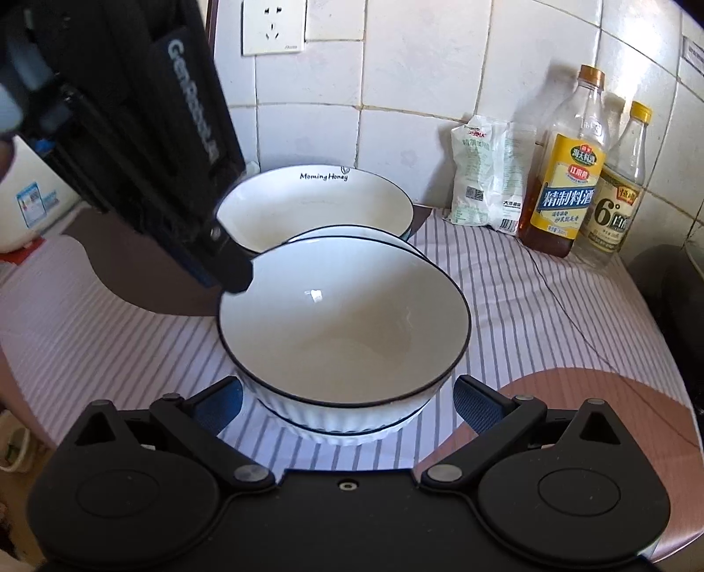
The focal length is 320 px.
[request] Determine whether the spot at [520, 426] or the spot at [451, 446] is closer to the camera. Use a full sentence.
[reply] Of the two, the spot at [520, 426] and the spot at [451, 446], the one nearest the camera is the spot at [520, 426].
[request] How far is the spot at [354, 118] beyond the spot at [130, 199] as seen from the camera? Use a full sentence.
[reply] The distance from the camera to the spot at [354, 118] exceeds that to the spot at [130, 199] by 281 mm.
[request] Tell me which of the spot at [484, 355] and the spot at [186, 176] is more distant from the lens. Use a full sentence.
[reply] Comparing the spot at [484, 355] with the spot at [186, 176], the object at greater depth is the spot at [484, 355].
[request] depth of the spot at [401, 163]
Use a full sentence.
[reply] Relative to the camera, the spot at [401, 163] sits at a depth of 424 mm.
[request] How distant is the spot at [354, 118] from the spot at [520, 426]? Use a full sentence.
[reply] Measured point to point, the spot at [520, 426] and the spot at [354, 118] are 429 mm apart.
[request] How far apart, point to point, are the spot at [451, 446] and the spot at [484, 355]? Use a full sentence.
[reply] Going straight from the spot at [451, 446] to the spot at [484, 355] covers 91 mm.
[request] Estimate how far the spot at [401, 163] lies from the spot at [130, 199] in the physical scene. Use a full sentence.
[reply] The spot at [130, 199] and the spot at [401, 163] are 386 mm apart.
